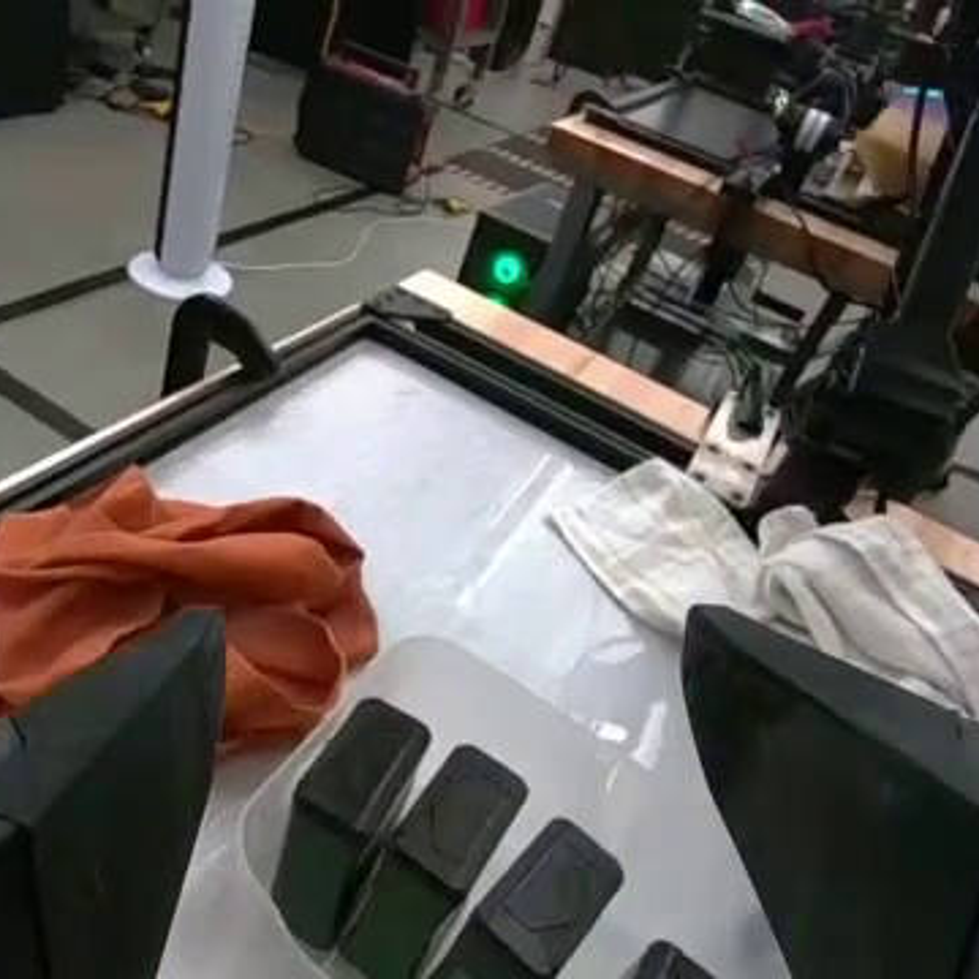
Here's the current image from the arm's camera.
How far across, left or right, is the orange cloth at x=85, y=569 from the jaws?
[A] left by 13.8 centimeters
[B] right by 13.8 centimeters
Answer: [A]
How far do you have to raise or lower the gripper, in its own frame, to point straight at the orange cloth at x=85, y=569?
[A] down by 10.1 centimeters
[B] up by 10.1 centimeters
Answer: [A]
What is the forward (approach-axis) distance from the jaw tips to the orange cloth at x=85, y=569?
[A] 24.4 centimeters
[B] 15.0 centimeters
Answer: [A]
